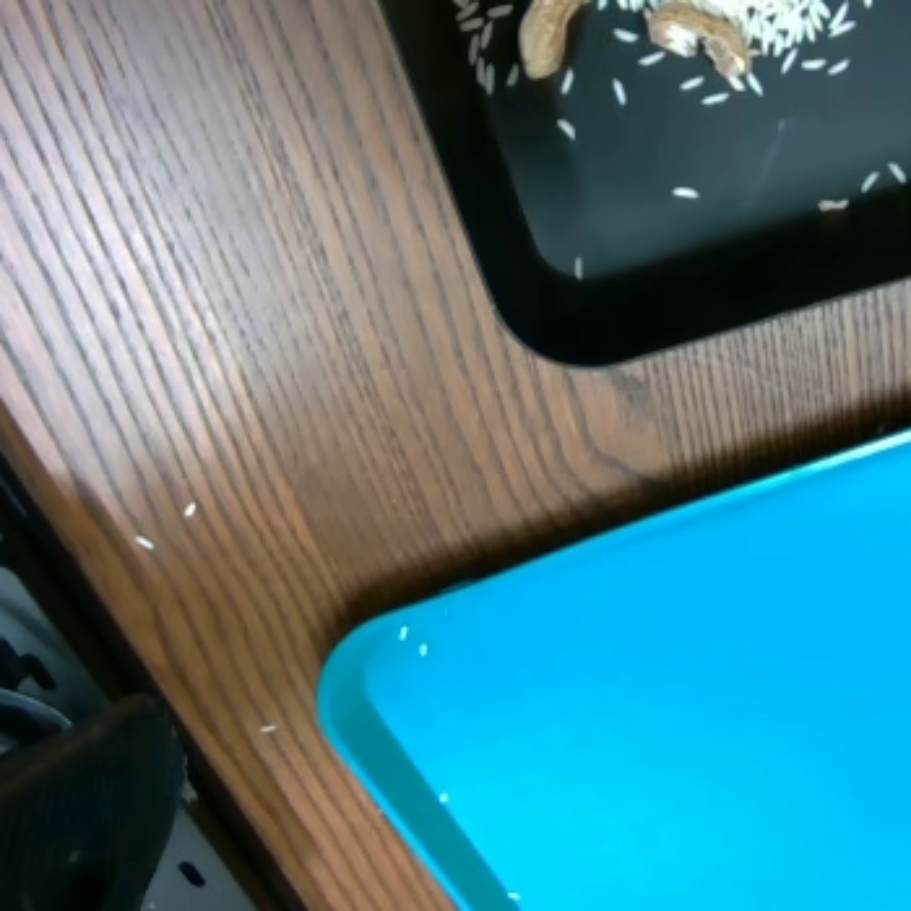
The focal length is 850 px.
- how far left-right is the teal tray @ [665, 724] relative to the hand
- Looks like 3.2 cm right.
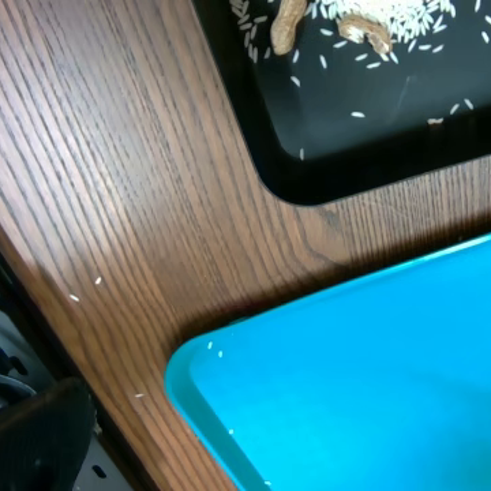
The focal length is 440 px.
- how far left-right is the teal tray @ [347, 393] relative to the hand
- Looks like 3.2 cm right.
